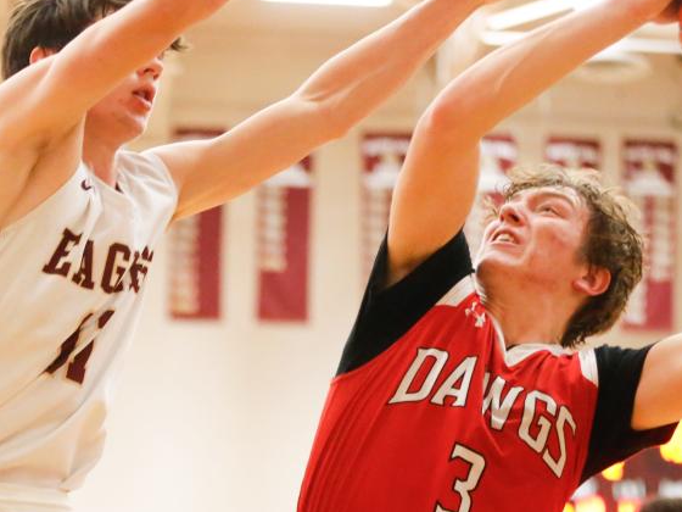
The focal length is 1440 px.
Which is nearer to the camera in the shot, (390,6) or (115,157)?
(115,157)

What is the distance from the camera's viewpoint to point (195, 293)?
1362 centimetres

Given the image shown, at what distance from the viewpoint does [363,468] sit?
311cm

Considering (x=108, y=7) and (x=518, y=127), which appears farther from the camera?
(x=518, y=127)

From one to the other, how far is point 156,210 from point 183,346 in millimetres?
10609

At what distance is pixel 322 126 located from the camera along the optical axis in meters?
3.62

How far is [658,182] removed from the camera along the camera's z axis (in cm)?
1374

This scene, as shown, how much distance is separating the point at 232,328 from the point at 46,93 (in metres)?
11.1

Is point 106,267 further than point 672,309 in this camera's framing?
No

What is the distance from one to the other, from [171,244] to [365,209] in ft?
6.27

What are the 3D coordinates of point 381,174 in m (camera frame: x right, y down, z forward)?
(0.38, -0.76, 13.45)

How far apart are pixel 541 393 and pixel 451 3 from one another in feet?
3.06

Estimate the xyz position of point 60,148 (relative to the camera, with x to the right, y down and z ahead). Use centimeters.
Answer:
(-57, -22, 293)

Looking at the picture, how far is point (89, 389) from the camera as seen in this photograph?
10.0 ft

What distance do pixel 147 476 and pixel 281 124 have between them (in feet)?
33.8

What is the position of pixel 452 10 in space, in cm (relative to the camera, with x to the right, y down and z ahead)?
(26, -58, 340)

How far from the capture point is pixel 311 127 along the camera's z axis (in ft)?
11.9

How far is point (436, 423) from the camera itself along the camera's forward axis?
10.3ft

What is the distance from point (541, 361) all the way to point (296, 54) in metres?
11.5

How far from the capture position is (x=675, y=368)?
3.36 metres

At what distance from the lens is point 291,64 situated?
47.7 feet
